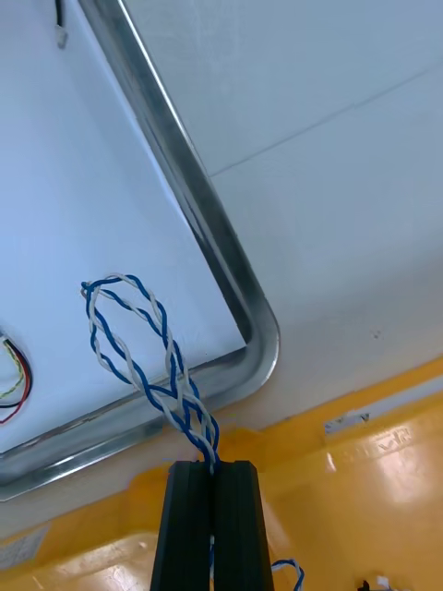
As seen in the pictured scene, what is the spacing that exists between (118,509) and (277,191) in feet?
0.766

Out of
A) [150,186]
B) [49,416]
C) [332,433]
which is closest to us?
[332,433]

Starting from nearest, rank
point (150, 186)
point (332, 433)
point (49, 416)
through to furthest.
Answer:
point (332, 433), point (150, 186), point (49, 416)

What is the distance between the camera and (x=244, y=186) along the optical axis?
225 millimetres

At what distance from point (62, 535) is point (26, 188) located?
23.0 centimetres

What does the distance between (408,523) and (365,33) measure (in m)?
0.333

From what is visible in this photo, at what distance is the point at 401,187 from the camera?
0.223m

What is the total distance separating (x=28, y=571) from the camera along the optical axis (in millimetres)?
213

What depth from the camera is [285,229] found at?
0.231 meters

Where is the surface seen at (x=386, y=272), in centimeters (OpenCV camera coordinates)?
(11.2, -1.4, 23.5)

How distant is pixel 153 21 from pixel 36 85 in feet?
0.255

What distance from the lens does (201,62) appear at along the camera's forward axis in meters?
0.210

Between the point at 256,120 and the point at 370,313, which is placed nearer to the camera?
the point at 256,120

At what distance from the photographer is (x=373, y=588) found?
28.5 centimetres

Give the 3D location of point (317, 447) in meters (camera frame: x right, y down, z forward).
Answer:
(0.056, 0.081, 0.194)

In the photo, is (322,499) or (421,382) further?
(322,499)

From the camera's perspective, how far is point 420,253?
232 mm

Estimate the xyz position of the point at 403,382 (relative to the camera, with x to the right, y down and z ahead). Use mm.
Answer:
(121, 56, 230)

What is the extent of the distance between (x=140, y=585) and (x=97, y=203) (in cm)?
29.2

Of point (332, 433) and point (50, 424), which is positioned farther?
point (50, 424)

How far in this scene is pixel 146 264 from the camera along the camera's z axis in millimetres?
234

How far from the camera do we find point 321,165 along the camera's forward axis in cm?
22.2

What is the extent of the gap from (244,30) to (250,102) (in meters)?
0.038
